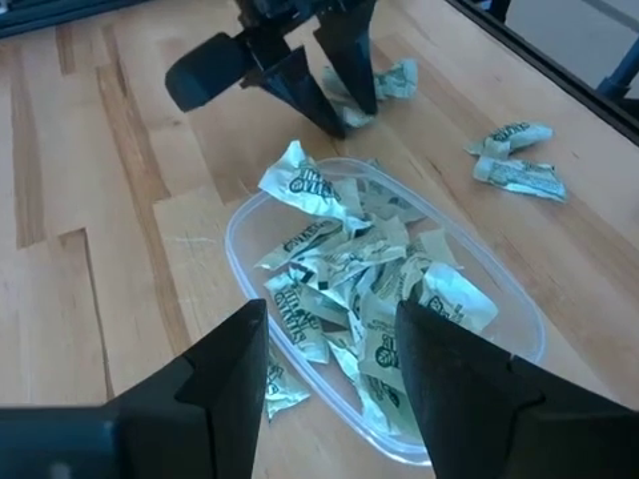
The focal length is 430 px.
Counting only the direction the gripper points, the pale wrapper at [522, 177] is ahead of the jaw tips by 0.17 meters.
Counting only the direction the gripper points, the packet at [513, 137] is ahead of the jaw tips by 0.20 meters.
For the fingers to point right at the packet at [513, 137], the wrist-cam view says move up.
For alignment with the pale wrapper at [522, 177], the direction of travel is right.
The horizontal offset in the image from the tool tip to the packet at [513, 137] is 0.14 meters right.
